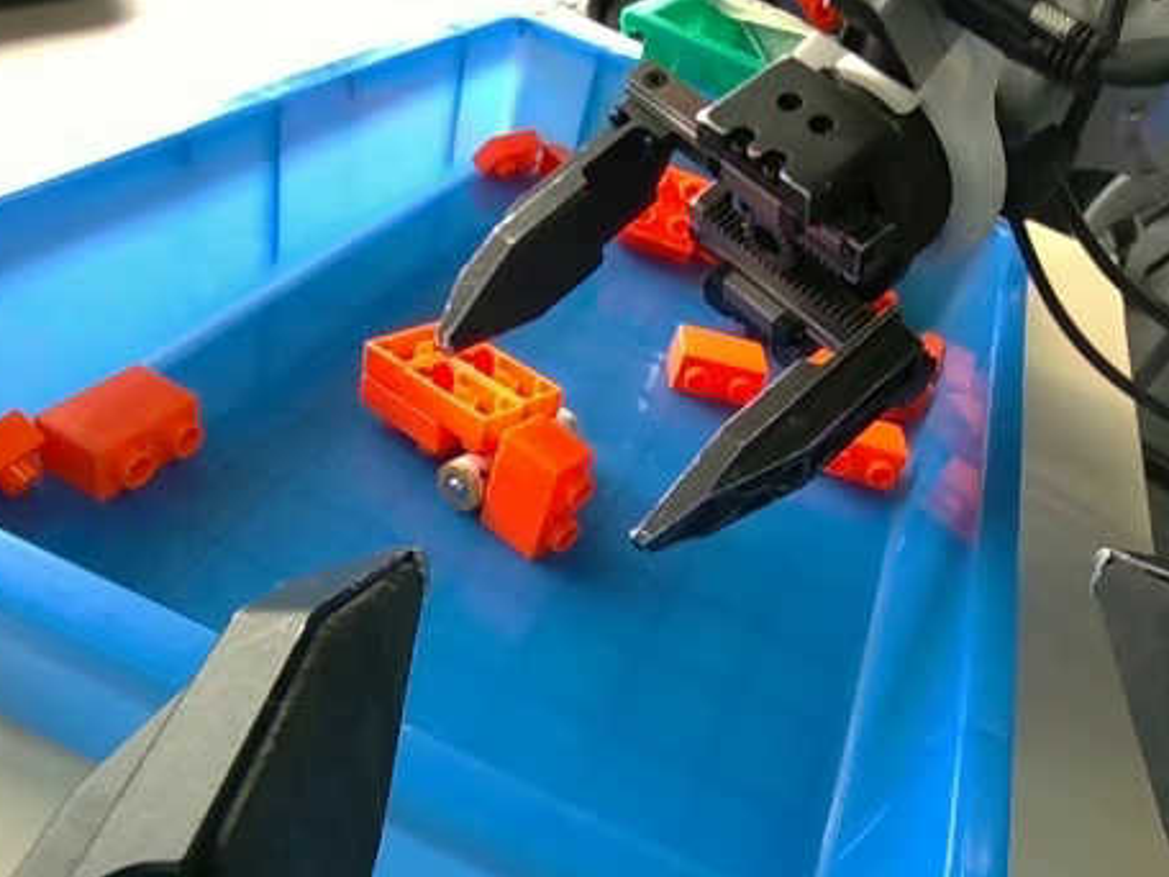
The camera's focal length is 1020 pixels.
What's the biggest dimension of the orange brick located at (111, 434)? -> About 36 mm, I think.
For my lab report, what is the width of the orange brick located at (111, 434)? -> 24 mm wide.
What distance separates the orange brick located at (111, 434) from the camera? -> It's about 224 mm away.
